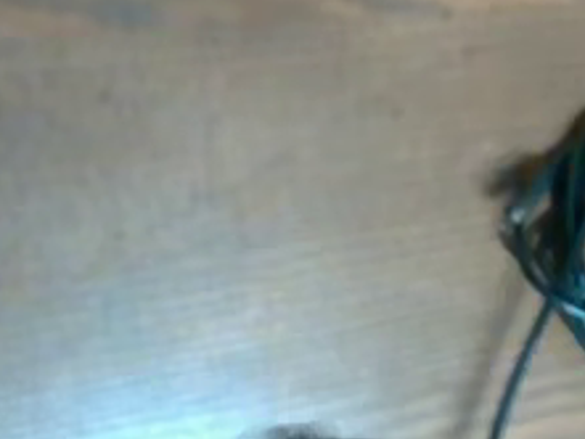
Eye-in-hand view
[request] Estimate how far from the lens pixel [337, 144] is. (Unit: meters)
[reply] 0.307 meters
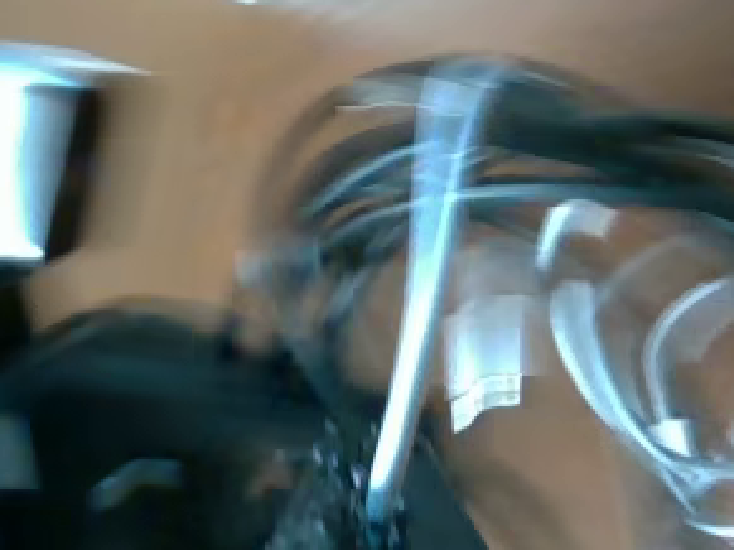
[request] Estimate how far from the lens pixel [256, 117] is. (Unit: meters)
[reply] 0.884 meters
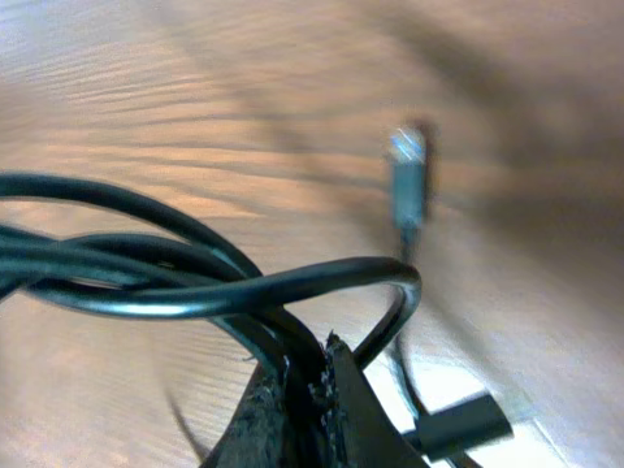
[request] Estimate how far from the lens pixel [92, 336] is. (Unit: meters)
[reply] 0.277 meters
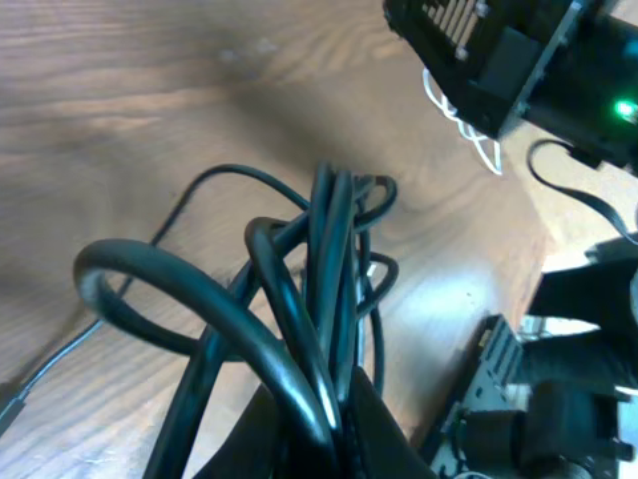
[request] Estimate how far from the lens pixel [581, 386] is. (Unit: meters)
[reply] 0.361 meters
